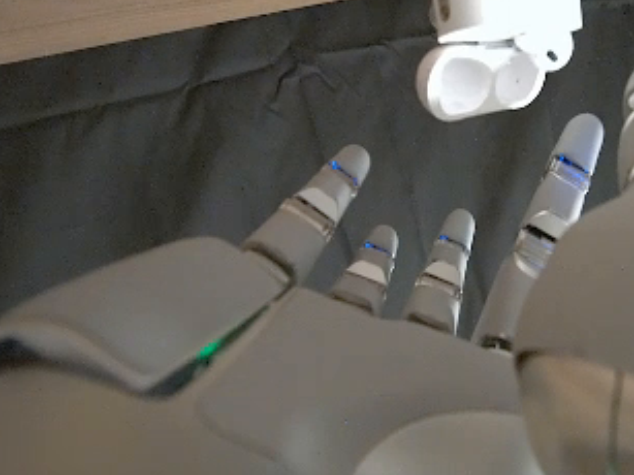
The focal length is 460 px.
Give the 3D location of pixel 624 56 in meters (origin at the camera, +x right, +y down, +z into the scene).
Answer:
(0.589, -0.328, 0.755)

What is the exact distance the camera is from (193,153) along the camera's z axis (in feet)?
1.777

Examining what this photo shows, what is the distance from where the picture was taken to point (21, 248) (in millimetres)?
505

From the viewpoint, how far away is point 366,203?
1.956 ft

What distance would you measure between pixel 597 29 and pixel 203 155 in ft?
2.312

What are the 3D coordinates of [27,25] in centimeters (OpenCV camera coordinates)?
(-21.5, -15.6, 44.5)

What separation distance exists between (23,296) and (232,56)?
284 mm

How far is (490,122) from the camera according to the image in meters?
0.657

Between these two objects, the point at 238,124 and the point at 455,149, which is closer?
the point at 238,124

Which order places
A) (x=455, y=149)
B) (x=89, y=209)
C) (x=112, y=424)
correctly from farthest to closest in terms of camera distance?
(x=455, y=149)
(x=89, y=209)
(x=112, y=424)

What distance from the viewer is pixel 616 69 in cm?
74.5

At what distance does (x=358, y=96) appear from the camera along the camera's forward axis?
23.36 inches

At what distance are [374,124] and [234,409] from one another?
1.854 feet

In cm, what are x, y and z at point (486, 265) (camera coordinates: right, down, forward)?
(25.4, 4.0, 65.4)

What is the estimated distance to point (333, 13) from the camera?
0.580 m

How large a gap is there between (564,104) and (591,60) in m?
0.113

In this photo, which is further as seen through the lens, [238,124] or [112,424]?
[238,124]

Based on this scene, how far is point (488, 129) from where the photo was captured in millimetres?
656

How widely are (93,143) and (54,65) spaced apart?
0.070m

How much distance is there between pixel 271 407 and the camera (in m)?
0.066

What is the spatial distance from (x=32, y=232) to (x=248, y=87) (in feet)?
0.763

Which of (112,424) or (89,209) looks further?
(89,209)

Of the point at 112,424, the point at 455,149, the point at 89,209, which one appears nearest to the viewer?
the point at 112,424
